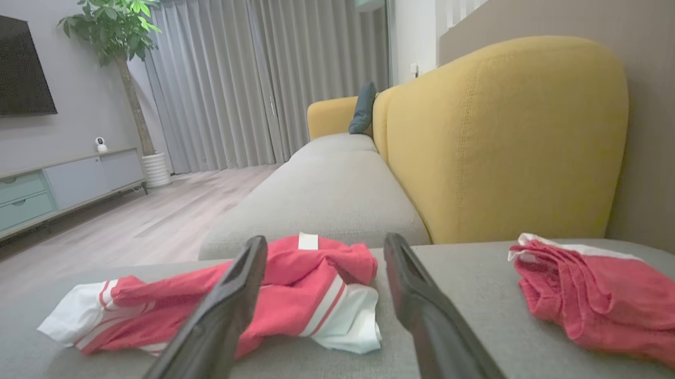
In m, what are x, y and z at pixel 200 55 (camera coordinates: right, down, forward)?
(-1.688, -1.641, 3.658)

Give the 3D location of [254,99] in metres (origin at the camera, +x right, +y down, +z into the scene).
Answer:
(-1.055, -1.130, 3.772)

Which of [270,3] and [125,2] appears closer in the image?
[125,2]

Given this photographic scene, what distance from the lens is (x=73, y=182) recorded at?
2.134m

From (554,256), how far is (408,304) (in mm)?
271

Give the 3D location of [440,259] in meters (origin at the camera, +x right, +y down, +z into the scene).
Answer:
(0.145, 0.099, 0.412)

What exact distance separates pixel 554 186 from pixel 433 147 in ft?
0.763

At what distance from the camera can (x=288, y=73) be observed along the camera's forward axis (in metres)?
3.685

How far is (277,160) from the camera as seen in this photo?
3.964 m

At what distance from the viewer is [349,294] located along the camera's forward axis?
0.272 meters

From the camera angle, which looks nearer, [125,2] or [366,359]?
[366,359]

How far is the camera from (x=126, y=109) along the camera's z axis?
318.3cm

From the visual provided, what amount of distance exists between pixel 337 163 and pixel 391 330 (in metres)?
1.065

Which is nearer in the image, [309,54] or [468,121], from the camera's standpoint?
[468,121]

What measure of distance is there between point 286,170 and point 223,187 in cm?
180.6

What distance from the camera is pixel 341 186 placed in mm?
907

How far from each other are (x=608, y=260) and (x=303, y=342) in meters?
0.345

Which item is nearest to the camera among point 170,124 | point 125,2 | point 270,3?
point 125,2

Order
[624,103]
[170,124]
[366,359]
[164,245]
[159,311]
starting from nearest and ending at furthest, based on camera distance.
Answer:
[366,359] < [159,311] < [624,103] < [164,245] < [170,124]

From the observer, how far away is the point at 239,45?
3.614m

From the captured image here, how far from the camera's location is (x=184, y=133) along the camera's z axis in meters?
3.916

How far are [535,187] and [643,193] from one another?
173 mm

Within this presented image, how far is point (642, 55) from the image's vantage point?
50.8 centimetres
